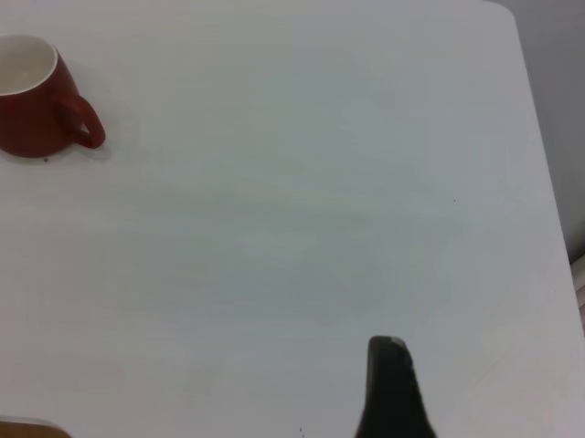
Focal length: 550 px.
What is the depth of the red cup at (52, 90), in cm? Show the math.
Real span: about 10.2 cm
Edge pixels: (52, 46), (52, 153)
Span in the image = 153 - 46 = 107 px
Depth = focal length * real span / span in the image = 550 * 10.2 / 107 = 52.4 cm
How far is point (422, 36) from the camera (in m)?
0.682
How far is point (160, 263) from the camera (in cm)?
50.4
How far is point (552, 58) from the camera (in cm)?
72.6
